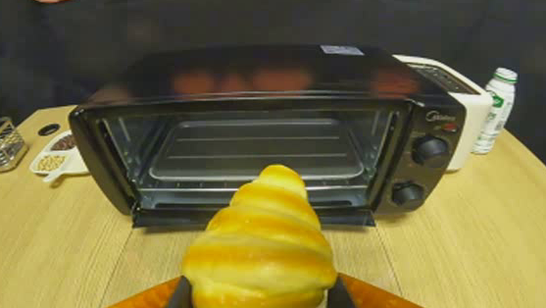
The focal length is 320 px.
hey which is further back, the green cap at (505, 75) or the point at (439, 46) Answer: The point at (439, 46).
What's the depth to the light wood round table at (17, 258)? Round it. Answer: Approx. 32 centimeters.
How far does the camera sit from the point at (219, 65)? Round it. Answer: Approx. 35 centimeters.
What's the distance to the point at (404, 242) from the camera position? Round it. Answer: Approx. 35 centimeters.
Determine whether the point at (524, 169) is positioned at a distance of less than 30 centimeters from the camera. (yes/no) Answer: No.
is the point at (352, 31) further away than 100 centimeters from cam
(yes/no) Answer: No.
